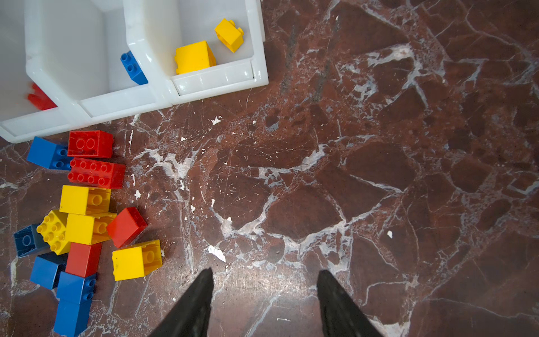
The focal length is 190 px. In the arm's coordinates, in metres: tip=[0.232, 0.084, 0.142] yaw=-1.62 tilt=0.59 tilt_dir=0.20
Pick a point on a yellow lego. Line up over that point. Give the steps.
Yellow lego: at (135, 260)
Where the gripper would land: (279, 226)
Offset right in the image ≈ -0.165 m
Offset up in the image ≈ -0.033 m
Image right, in the arm's axes = (cos(yaw), sin(yaw)) = (cos(-1.62), sin(-1.62)) = (-0.049, -0.999)
Image up, in the arm's axes = (-sin(yaw), cos(yaw)) = (0.999, -0.049)
Move = offset right * image right + offset up * image up = -0.165 * (-0.049, -0.999) + (-0.033) * (0.999, -0.049) = (-0.025, 0.166) m
Target = tip + move = (0.232, 0.084) + (-0.025, 0.166) = (0.207, 0.250) m
Length of the move = sqrt((-0.025)^2 + 0.166^2) = 0.168 m
Lined up to begin with (within 0.02 m)? 0.168 >= 0.02, so no
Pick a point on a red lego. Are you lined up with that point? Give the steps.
Red lego: at (96, 173)
Where the gripper would land: (279, 226)
Offset right in the image ≈ -0.239 m
Offset up in the image ≈ 0.063 m
Image right, in the arm's axes = (cos(yaw), sin(yaw)) = (cos(-1.62), sin(-1.62)) = (-0.049, -0.999)
Image up, in the arm's axes = (-sin(yaw), cos(yaw)) = (0.999, -0.049)
Move = offset right * image right + offset up * image up = -0.239 * (-0.049, -0.999) + 0.063 * (0.999, -0.049) = (0.075, 0.236) m
Target = tip + move = (0.232, 0.084) + (0.075, 0.236) = (0.307, 0.320) m
Length of the move = sqrt(0.075^2 + 0.236^2) = 0.248 m
Lined up (within 0.02 m)? 0.248 >= 0.02, so no
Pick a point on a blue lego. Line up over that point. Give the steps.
Blue lego: at (47, 155)
Where the gripper would land: (279, 226)
Offset right in the image ≈ -0.301 m
Offset up in the image ≈ 0.086 m
Image right, in the arm's axes = (cos(yaw), sin(yaw)) = (cos(-1.62), sin(-1.62)) = (-0.049, -0.999)
Image up, in the arm's axes = (-sin(yaw), cos(yaw)) = (0.999, -0.049)
Move = offset right * image right + offset up * image up = -0.301 * (-0.049, -0.999) + 0.086 * (0.999, -0.049) = (0.101, 0.296) m
Target = tip + move = (0.232, 0.084) + (0.101, 0.296) = (0.333, 0.380) m
Length of the move = sqrt(0.101^2 + 0.296^2) = 0.313 m
Lined up to begin with (within 0.02 m)? 0.313 >= 0.02, so no
